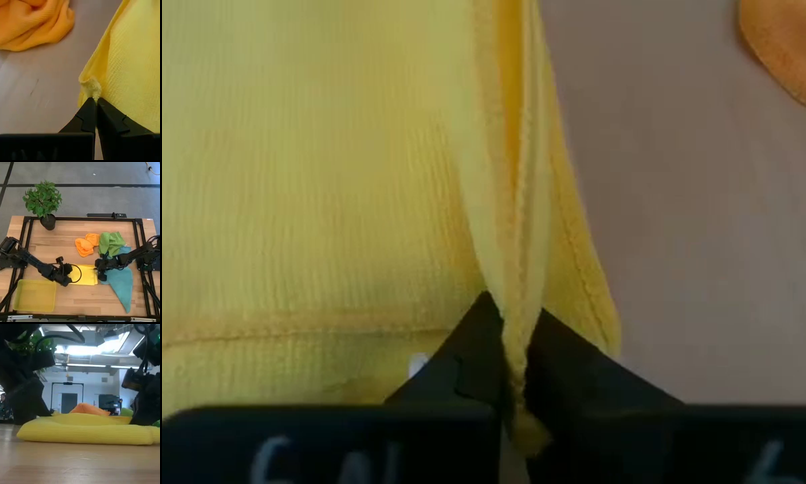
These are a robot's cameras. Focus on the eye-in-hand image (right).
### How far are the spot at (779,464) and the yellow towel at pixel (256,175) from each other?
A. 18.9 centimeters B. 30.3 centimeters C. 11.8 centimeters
C

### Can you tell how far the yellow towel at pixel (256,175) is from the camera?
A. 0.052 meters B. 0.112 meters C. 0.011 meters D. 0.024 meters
B

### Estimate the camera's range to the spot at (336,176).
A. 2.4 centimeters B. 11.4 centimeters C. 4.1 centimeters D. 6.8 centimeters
B

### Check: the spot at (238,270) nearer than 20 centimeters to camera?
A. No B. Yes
B

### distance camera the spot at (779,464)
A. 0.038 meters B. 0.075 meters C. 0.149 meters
A

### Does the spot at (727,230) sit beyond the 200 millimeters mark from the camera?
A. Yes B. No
B

